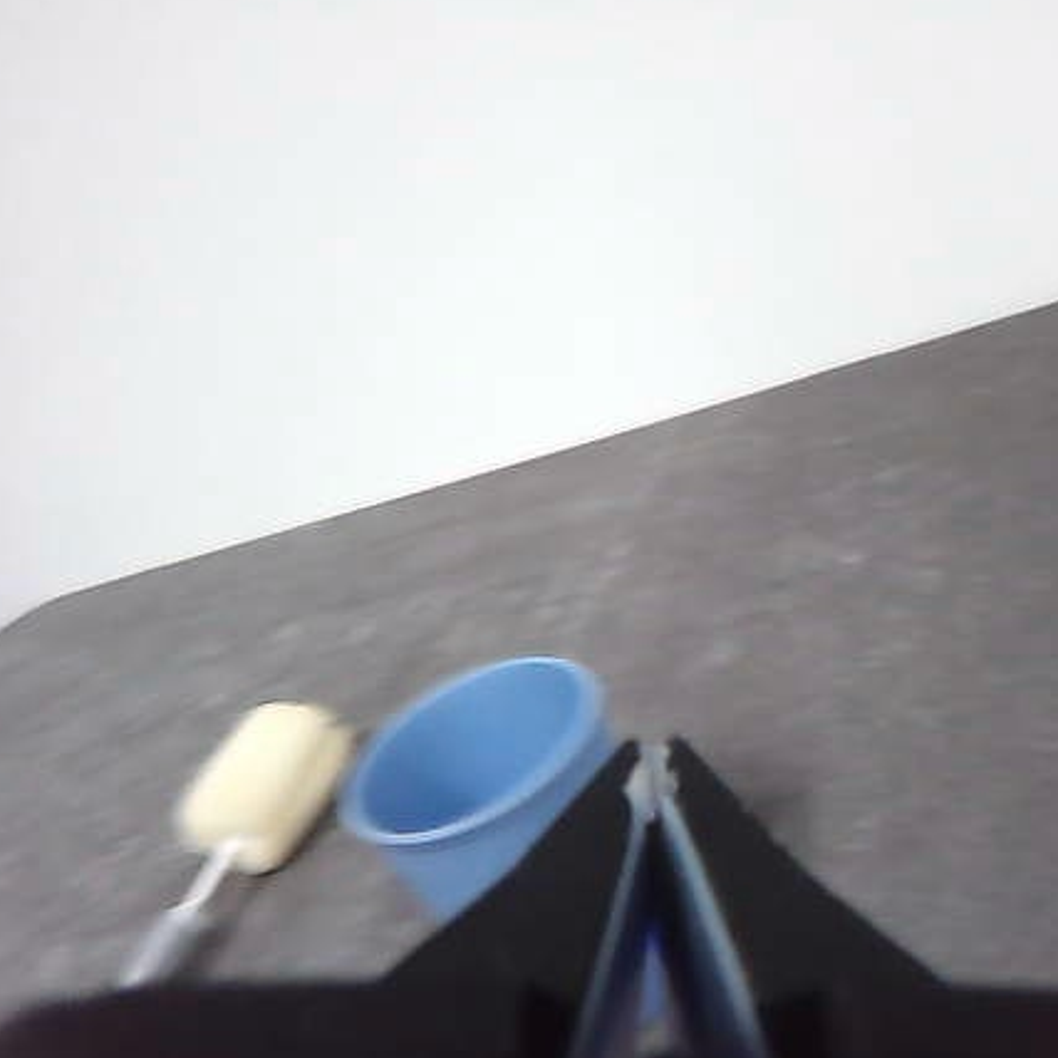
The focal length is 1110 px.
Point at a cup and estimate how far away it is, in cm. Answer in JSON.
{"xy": [479, 764], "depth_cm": 38.1}
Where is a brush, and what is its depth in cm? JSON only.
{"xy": [251, 806], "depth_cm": 52.0}
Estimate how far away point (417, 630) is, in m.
0.686
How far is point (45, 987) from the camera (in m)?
0.512
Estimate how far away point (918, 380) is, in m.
0.715
